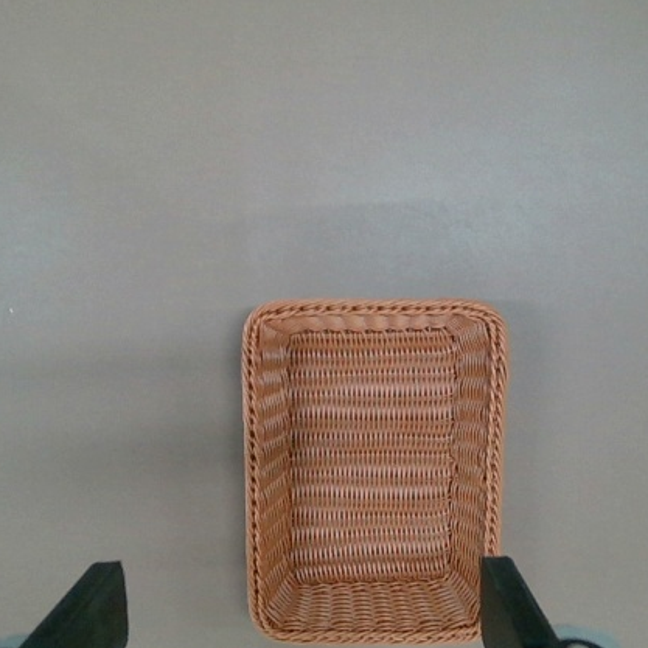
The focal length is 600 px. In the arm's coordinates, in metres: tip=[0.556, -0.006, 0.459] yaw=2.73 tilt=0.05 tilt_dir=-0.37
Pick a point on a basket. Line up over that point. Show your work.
Basket: at (376, 398)
Going straight down, the gripper lands at: (350, 358)
Error right in the picture ≈ 0.026 m
Error up in the picture ≈ -0.041 m
Picture right, in the arm's axes = (cos(yaw), sin(yaw)) = (cos(2.73), sin(2.73)) = (-0.916, 0.400)
Picture up, in the arm's axes = (-sin(yaw), cos(yaw)) = (-0.400, -0.916)
Move = error right · picture right + error up · picture up = 0.026 · (-0.916, 0.400) + (-0.041) · (-0.400, -0.916) = (-0.007, 0.048) m
Target = tip + move = (0.556, -0.006) + (-0.007, 0.048) = (0.549, 0.042) m
Distance to move = √((-0.007)² + 0.048²) = 0.049 m
Lined up before moving (within 0.02 m)? 0.049 ≥ 0.02, so no
